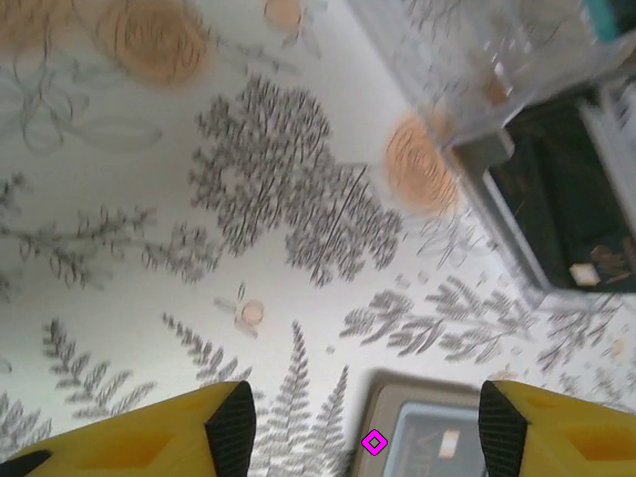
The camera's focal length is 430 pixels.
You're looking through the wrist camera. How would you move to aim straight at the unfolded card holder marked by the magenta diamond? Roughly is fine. Right: 0 centimeters / down: 7 centimeters
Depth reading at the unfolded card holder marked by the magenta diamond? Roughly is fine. 17 centimeters
